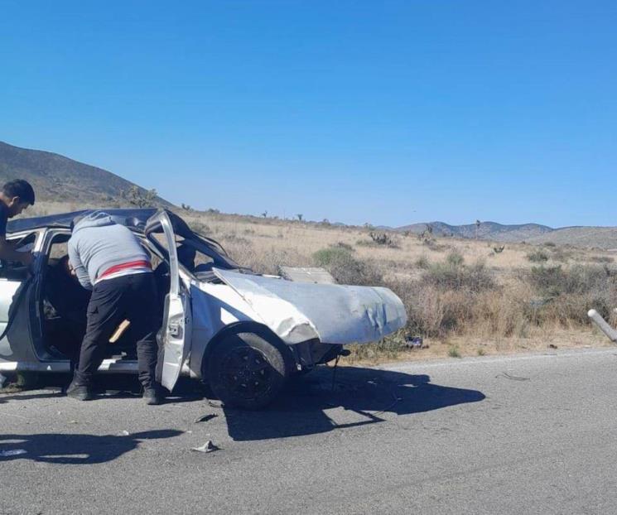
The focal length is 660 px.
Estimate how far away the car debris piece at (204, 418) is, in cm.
570.7
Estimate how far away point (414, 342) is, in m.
9.797
